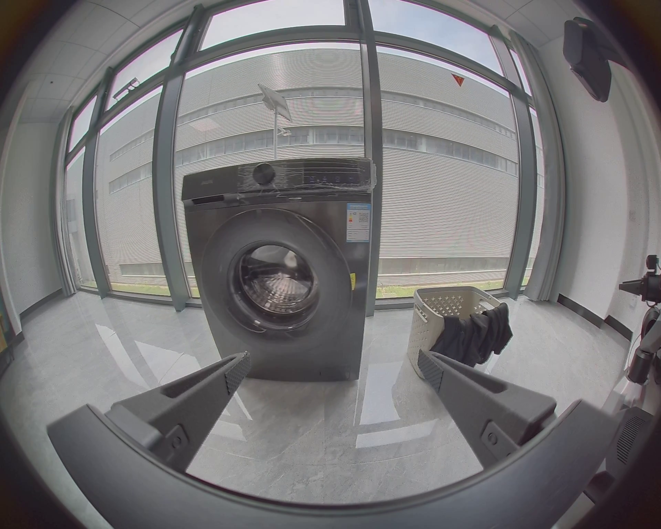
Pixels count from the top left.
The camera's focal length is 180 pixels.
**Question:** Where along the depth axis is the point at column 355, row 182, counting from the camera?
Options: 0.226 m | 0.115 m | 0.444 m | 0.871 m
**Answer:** 0.444 m

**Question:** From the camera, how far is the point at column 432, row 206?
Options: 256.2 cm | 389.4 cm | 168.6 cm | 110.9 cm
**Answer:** 110.9 cm

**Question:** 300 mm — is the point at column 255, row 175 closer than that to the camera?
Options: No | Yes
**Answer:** No

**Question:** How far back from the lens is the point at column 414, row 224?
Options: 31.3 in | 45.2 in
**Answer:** 45.2 in

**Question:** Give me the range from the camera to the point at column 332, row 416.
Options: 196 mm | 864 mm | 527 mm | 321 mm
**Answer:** 527 mm

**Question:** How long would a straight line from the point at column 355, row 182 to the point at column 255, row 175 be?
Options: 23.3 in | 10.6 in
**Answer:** 10.6 in

